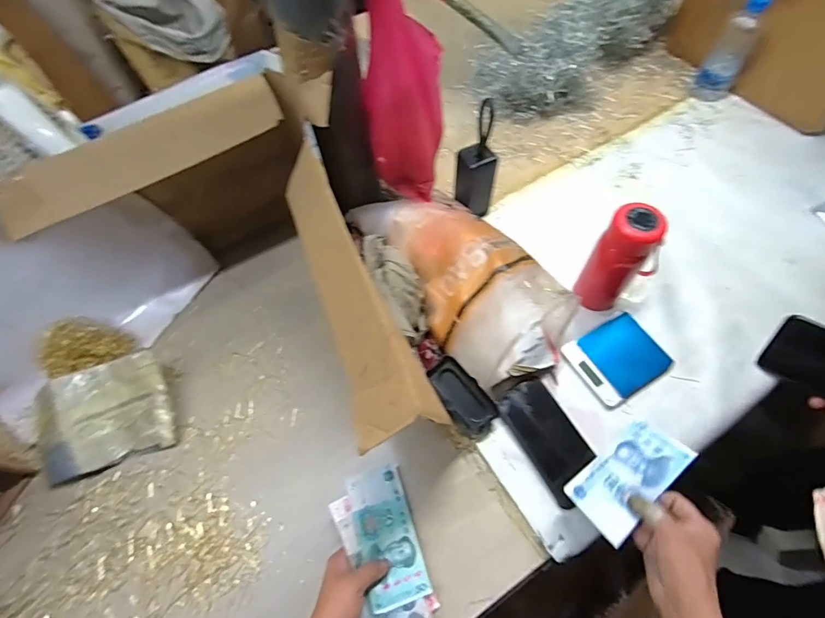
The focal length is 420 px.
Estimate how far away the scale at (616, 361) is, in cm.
61.1
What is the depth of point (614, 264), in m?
0.563
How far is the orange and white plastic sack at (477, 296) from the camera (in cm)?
62.4
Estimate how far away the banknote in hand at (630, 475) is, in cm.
47.0
